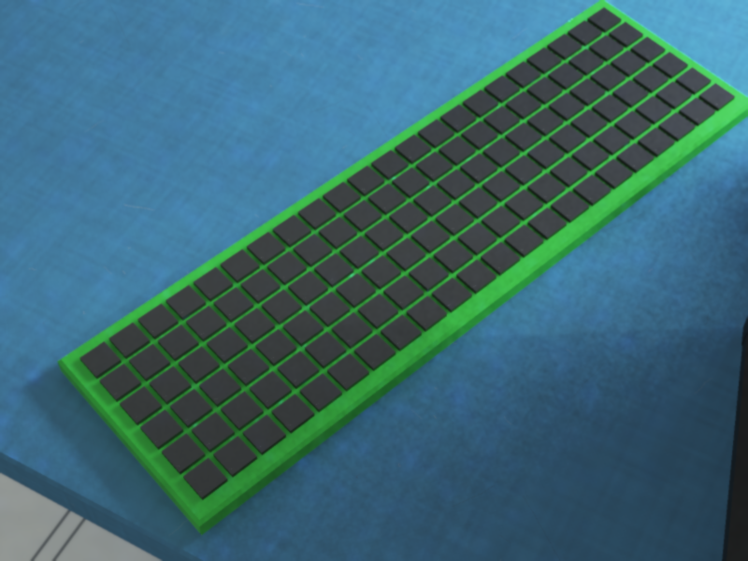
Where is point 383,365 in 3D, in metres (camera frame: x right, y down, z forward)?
(0.005, 0.046, 0.670)

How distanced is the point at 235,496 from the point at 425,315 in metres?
0.145

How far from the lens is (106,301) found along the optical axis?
71.4cm

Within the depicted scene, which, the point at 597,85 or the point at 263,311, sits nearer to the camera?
the point at 263,311

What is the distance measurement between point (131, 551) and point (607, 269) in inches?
33.85

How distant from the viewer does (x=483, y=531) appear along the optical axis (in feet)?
2.058

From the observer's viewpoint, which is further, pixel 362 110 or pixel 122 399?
pixel 362 110

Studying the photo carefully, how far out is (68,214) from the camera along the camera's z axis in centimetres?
75.3

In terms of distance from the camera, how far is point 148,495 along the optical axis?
642mm

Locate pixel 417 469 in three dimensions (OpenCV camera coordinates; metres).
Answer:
(0.023, 0.099, 0.648)

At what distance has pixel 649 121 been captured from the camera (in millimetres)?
770

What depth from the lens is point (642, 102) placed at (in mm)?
781

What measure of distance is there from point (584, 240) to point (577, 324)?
58mm

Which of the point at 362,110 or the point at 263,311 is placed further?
the point at 362,110

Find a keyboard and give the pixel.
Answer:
(395, 259)

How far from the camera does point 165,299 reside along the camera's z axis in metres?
0.697

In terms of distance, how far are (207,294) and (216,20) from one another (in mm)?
244

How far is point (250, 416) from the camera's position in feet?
2.129
